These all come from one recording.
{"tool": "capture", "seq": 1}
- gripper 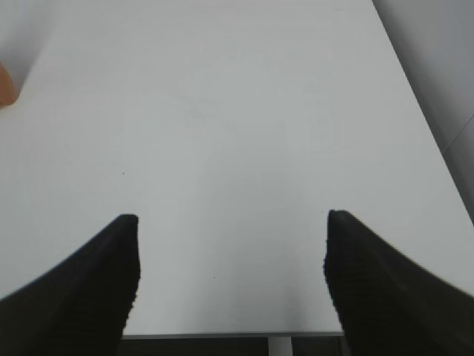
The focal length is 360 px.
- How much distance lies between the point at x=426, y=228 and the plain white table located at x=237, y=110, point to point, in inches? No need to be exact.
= 10
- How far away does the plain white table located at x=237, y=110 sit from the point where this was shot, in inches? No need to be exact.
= 18
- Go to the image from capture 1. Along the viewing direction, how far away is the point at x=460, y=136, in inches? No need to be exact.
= 19
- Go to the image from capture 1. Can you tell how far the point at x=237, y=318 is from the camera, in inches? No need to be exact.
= 13
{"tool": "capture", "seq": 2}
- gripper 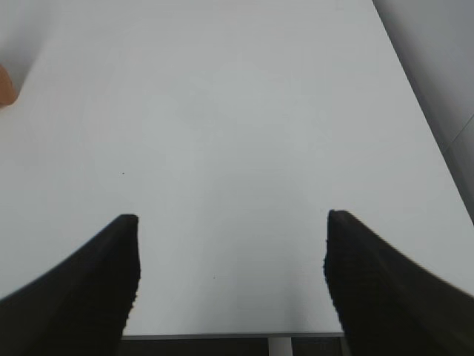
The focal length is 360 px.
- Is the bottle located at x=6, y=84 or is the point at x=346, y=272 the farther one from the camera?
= bottle located at x=6, y=84
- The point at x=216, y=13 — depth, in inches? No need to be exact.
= 24
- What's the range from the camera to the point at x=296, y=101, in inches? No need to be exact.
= 19
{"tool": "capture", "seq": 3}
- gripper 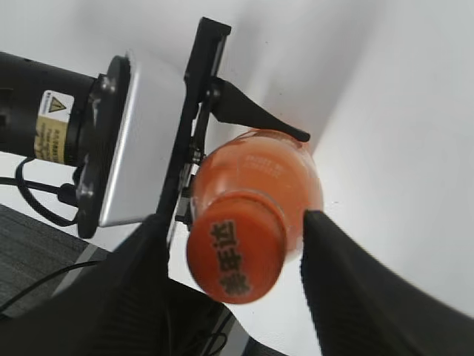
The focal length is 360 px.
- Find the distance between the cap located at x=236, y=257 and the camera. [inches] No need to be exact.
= 4
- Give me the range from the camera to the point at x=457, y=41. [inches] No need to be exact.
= 12
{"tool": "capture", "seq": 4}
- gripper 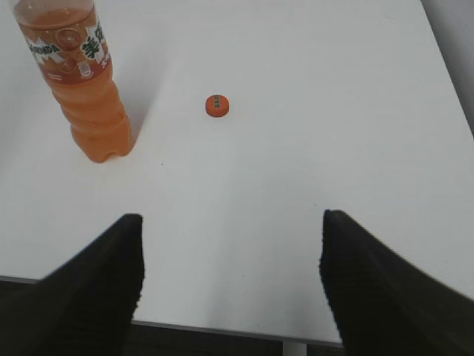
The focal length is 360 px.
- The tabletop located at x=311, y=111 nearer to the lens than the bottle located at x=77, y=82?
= no
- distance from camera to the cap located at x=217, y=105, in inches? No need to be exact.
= 18
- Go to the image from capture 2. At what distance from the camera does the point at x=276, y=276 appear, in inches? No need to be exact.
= 13
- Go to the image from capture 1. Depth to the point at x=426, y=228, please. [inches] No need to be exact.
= 15
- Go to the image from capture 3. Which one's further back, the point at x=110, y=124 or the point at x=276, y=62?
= point at x=276, y=62
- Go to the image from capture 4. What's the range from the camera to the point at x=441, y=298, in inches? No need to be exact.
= 3
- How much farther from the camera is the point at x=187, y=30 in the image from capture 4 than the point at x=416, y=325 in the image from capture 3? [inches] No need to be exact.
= 20
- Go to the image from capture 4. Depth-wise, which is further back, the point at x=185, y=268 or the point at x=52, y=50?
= point at x=185, y=268
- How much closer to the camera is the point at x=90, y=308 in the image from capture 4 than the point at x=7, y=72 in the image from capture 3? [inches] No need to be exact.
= 4
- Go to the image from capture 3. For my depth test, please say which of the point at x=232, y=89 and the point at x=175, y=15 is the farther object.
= point at x=175, y=15
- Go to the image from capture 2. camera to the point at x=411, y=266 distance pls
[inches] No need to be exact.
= 3
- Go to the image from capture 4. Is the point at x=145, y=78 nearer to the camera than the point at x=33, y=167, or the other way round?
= point at x=33, y=167
